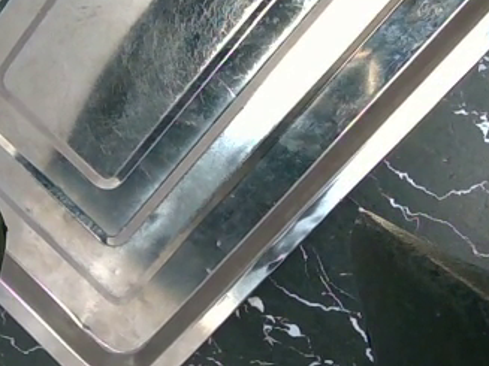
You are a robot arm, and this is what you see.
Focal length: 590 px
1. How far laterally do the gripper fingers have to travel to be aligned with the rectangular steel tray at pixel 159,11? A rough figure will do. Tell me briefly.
Roughly 1 cm to the left.
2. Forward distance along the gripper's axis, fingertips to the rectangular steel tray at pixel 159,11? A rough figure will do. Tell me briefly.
15 cm.
